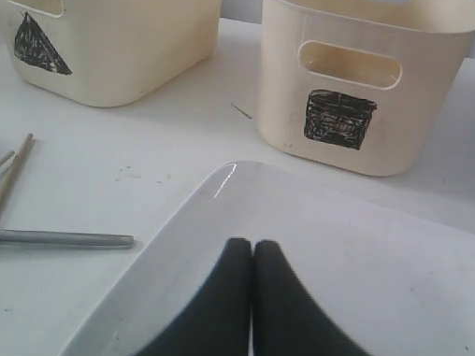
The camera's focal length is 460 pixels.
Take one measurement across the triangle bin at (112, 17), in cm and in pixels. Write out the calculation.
Real size ≈ 23.7 cm
Edge pixels: (2, 24), (217, 24)
Apparent size = 217 - 2 = 215 px
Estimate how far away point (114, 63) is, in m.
0.450
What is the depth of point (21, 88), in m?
0.504
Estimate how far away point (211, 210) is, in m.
0.367
